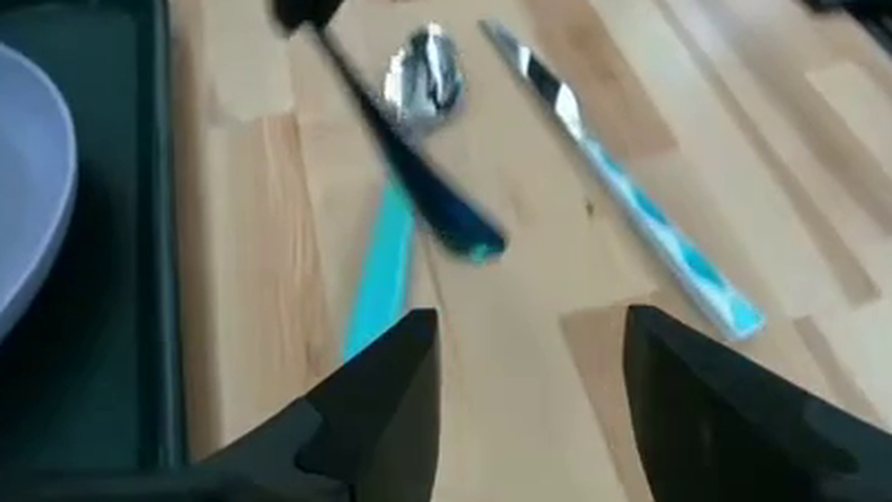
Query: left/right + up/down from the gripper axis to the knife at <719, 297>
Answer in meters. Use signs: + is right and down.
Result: +0.086, +0.072
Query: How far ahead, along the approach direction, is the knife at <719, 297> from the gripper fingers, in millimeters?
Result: 160
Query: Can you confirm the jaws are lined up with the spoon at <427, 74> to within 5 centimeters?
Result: yes
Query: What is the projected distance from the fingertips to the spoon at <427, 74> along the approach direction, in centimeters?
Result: 26.8
